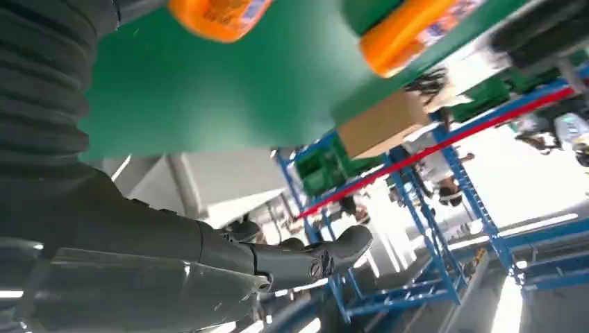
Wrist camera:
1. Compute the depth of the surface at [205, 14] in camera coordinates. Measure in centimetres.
23.9cm
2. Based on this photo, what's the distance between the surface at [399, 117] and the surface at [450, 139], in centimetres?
147.8cm
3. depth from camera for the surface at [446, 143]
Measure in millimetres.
2075mm
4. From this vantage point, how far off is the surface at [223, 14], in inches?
9.5in
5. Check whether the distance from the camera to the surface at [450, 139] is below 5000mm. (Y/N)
Y
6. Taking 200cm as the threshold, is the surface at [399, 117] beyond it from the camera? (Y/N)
N
